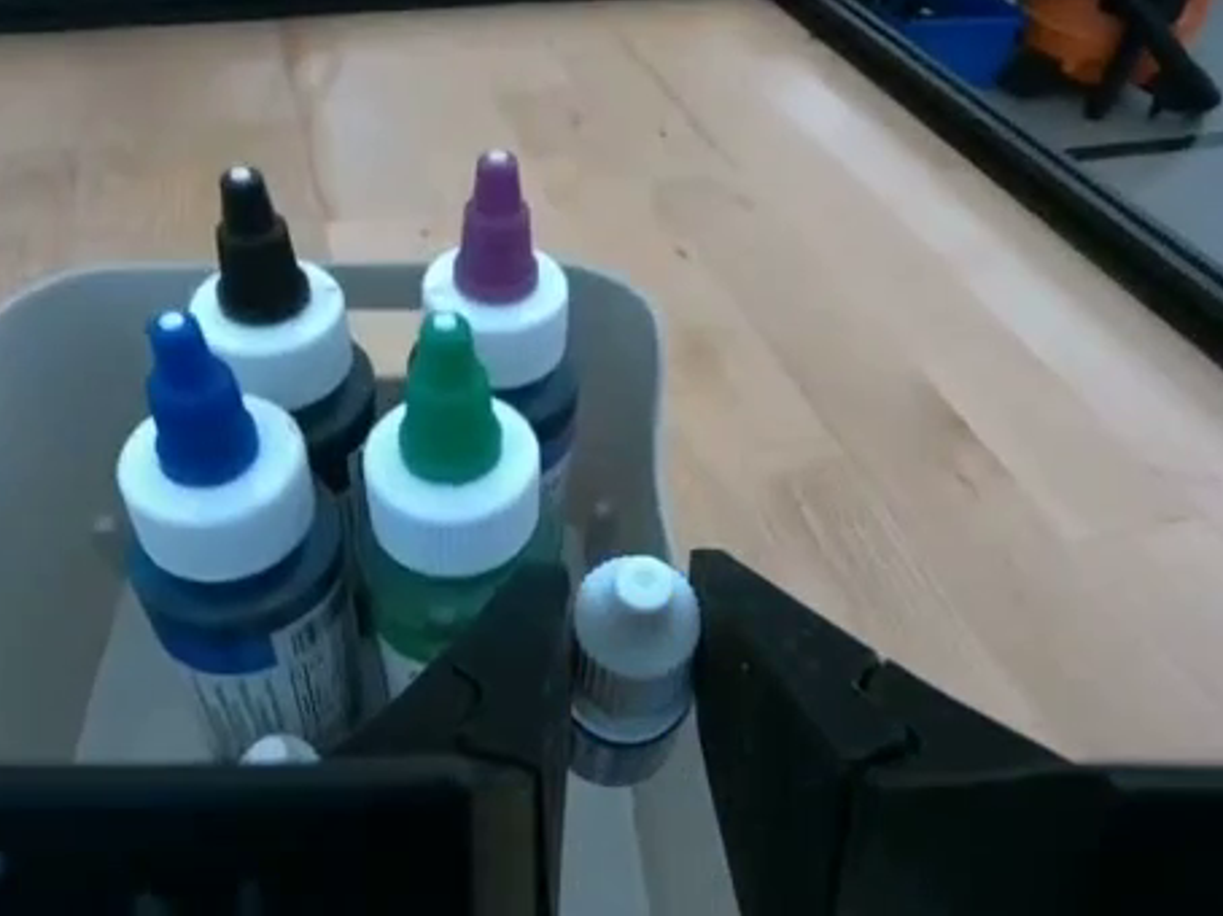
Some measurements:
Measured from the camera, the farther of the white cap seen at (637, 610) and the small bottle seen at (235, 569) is the small bottle.
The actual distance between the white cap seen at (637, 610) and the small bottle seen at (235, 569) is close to 69 millimeters.
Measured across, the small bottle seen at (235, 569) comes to 32 millimeters.
